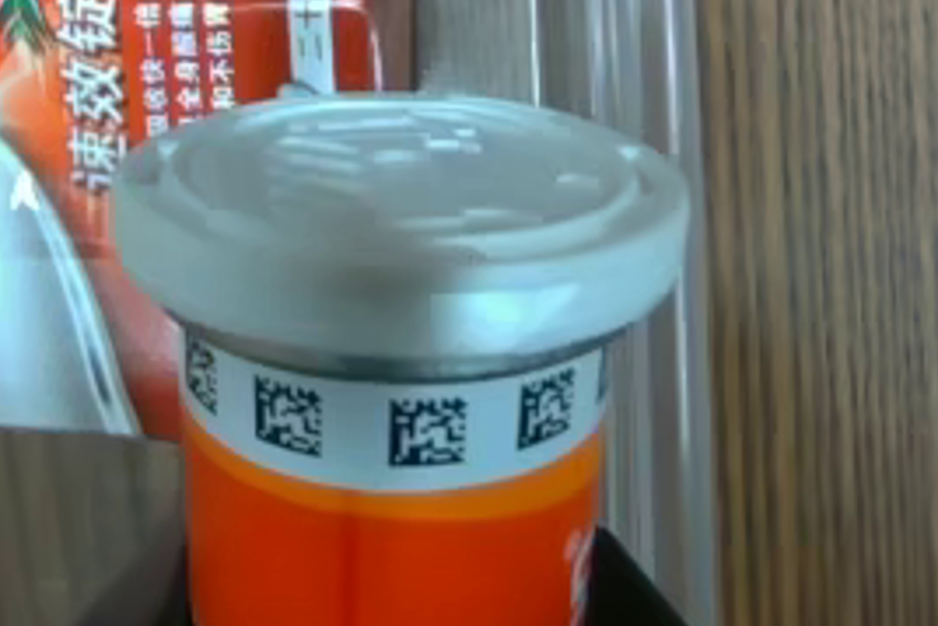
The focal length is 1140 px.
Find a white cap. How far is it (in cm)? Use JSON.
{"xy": [386, 260], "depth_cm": 6.3}
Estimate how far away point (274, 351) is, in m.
0.066
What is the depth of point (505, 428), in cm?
6.7
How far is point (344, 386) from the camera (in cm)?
6.6
